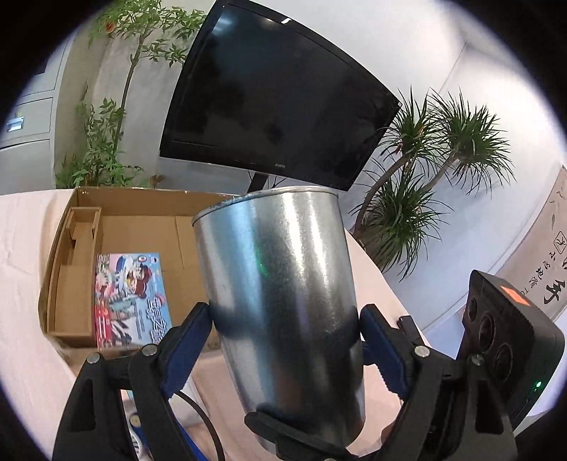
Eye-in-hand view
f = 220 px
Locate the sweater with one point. Sweater not found.
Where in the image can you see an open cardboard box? [142, 227]
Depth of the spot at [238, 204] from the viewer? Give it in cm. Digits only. 8.7
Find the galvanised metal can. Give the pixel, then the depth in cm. [280, 312], 8.3 centimeters
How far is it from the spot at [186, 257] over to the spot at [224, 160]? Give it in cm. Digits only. 59.6
